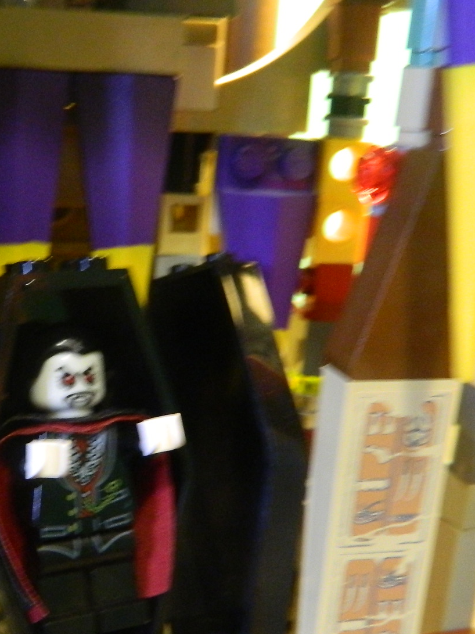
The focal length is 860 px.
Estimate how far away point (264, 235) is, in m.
0.131
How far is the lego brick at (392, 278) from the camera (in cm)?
11.1
